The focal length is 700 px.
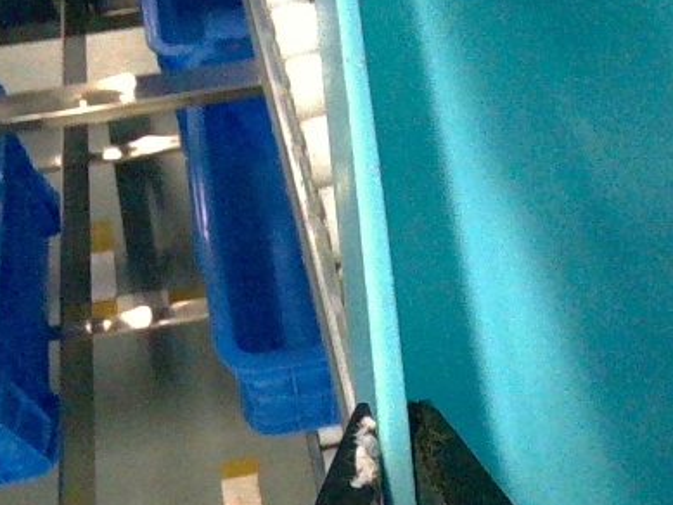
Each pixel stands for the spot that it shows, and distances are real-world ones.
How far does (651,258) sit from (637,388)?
1.68 inches

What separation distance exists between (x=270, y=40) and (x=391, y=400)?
0.881ft

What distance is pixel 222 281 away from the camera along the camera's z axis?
0.534m

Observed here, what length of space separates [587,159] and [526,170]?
0.022m

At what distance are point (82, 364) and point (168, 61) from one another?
0.307 meters

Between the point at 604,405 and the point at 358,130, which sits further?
the point at 604,405

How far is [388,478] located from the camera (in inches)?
3.25

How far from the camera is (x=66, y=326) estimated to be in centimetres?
66.6

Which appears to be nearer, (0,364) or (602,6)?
(602,6)

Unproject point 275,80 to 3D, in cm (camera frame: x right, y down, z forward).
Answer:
(-2.7, -7.6, 31.0)

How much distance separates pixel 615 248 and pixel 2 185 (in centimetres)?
51.3

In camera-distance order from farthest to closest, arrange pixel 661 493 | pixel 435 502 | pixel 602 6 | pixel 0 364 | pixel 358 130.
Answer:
pixel 0 364 → pixel 602 6 → pixel 661 493 → pixel 358 130 → pixel 435 502

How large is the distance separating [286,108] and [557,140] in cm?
12.0

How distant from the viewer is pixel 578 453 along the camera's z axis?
7.28 inches

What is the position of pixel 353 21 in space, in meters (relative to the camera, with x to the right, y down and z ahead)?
(0.003, -0.038, 0.114)

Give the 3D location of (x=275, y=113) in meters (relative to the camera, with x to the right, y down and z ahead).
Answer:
(-0.027, -0.060, 0.305)

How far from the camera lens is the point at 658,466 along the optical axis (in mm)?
187

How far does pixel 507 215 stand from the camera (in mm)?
214

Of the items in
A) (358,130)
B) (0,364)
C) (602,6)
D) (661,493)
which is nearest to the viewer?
(358,130)

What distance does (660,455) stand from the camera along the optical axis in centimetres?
18.8

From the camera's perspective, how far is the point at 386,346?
3.54 inches

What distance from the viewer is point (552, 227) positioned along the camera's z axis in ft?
0.703

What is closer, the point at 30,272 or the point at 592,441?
the point at 592,441
